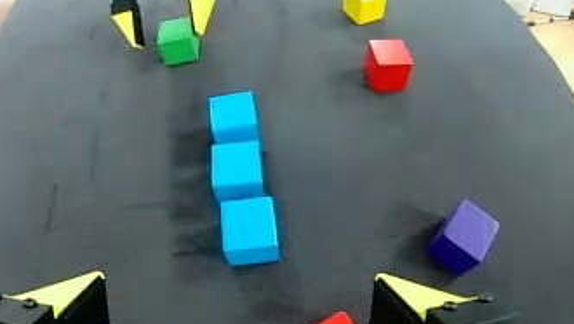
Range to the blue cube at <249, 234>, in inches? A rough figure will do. The blue cube at <249, 234> sits 8 in from the camera.
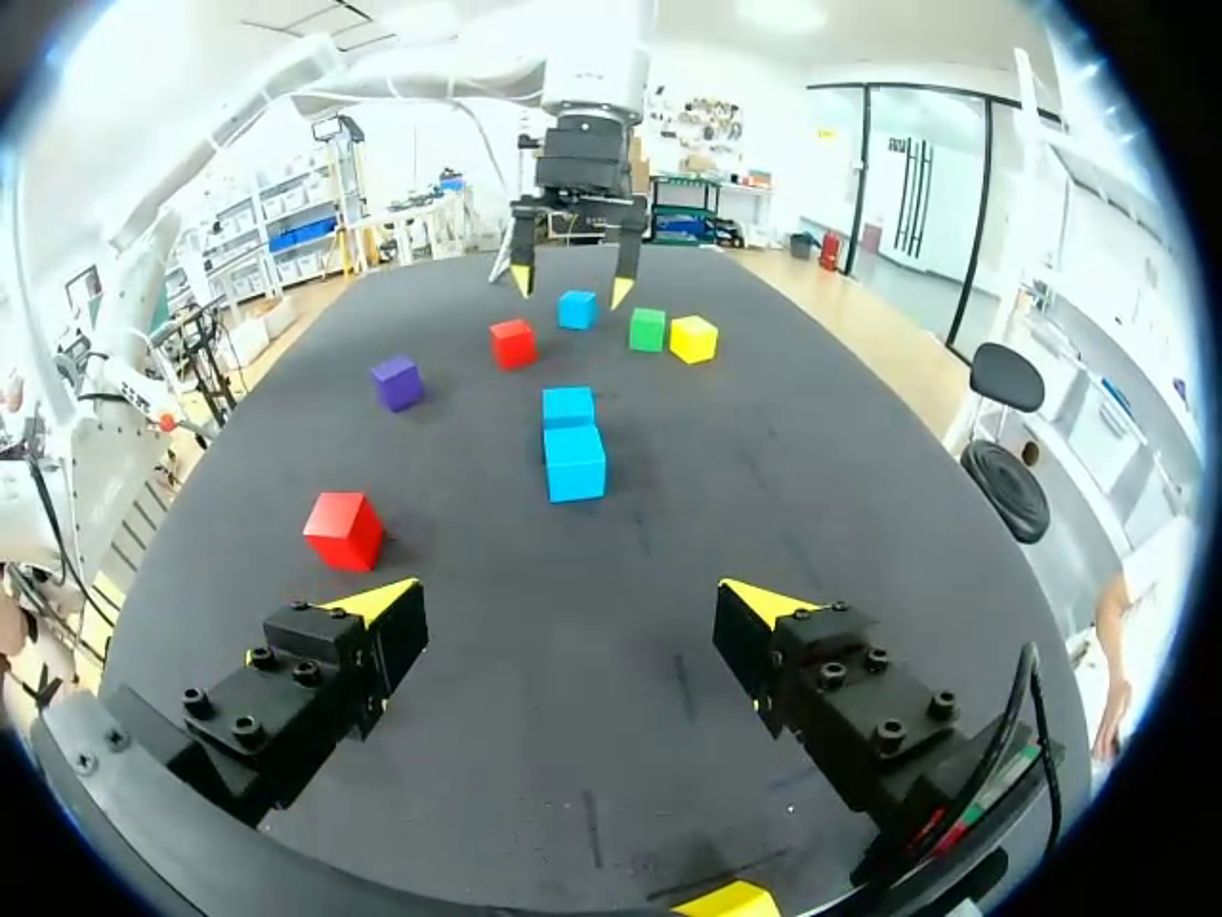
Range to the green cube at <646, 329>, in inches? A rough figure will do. The green cube at <646, 329> sits 14 in from the camera.
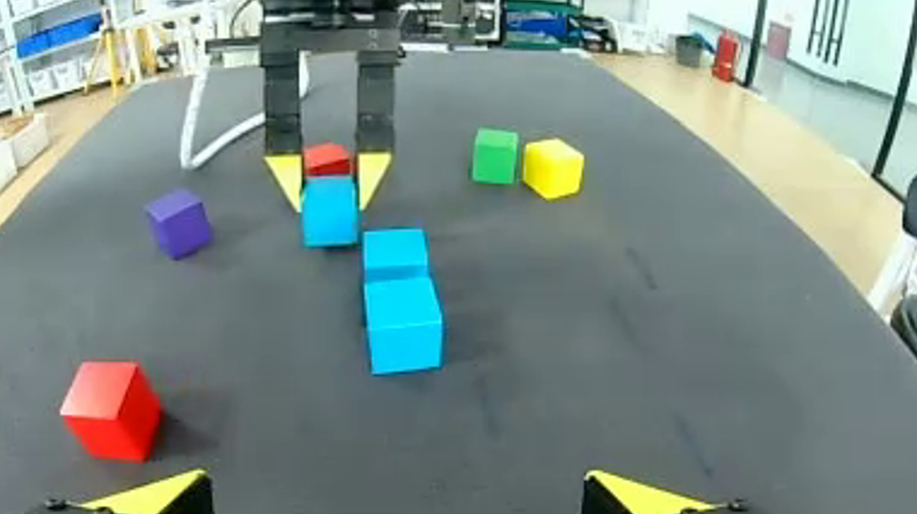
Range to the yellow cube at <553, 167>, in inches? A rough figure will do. The yellow cube at <553, 167> sits 13 in from the camera.
